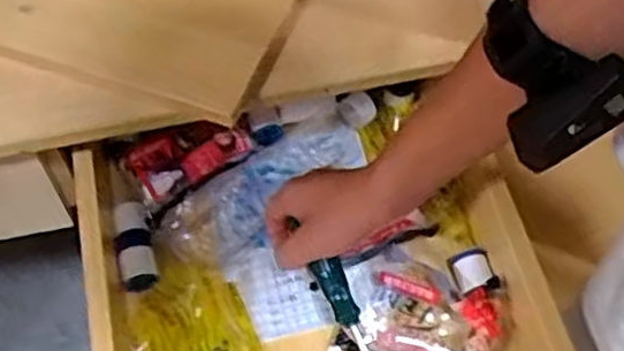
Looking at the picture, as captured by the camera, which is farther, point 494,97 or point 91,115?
point 91,115

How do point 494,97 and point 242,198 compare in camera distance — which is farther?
point 242,198

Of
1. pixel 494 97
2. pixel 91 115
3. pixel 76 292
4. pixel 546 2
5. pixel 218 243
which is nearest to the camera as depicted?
pixel 546 2

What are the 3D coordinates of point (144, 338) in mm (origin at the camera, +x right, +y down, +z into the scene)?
(-138, 135, 643)

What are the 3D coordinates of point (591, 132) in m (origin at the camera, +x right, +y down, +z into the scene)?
(0.145, -0.022, 0.406)

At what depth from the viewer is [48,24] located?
0.64 metres

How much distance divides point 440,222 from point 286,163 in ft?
0.49

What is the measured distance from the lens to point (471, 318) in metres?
0.61

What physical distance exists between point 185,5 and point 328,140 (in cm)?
18.1

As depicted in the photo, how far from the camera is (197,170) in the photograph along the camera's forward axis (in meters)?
0.69

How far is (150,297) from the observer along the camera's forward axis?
2.160ft

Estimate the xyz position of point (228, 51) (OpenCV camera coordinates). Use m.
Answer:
(-0.065, -0.097, 0.615)

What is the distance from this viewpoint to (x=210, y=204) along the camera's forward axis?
700mm

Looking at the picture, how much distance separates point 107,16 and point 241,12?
0.351ft

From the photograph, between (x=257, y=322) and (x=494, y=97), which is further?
(x=257, y=322)

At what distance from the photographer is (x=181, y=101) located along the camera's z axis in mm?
602

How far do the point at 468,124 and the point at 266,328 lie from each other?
0.28 metres

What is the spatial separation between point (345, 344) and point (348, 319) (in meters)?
0.05

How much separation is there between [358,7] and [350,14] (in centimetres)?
1.2

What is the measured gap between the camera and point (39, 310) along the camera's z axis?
4.162ft

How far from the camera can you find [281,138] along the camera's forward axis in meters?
0.75

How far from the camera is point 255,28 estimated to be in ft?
2.06

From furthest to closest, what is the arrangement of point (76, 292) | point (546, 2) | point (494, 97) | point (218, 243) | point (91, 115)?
point (76, 292) → point (218, 243) → point (91, 115) → point (494, 97) → point (546, 2)
